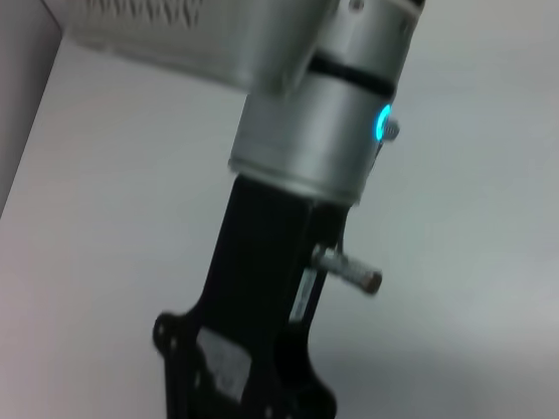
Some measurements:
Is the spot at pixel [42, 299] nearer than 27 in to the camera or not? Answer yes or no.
yes

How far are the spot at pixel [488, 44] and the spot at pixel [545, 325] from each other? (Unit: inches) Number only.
10.2

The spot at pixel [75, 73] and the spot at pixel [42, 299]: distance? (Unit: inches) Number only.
9.3

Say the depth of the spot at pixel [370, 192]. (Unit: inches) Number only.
21.0

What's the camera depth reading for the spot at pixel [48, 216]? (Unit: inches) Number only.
22.7

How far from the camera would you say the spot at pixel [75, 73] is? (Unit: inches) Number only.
25.1

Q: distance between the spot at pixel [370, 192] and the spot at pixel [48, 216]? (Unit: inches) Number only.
11.7

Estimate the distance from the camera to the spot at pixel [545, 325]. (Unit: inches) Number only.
18.6

